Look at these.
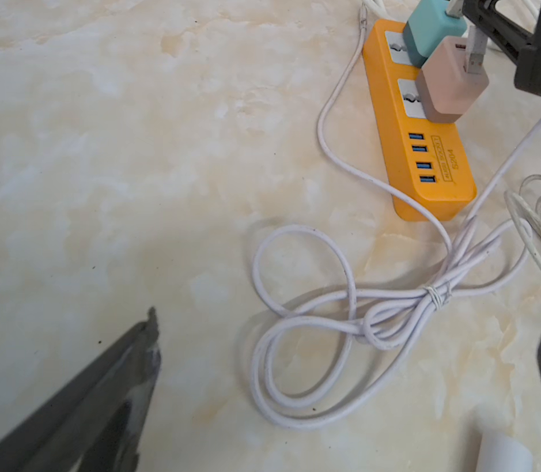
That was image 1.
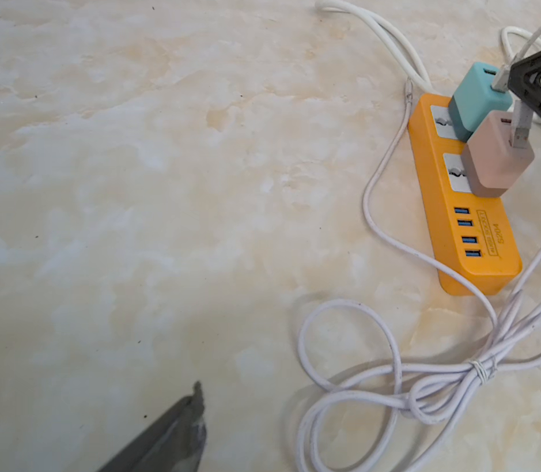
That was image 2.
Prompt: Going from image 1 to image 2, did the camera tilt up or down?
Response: up

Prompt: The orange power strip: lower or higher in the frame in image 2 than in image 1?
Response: lower

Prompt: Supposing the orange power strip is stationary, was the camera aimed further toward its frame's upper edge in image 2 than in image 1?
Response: yes

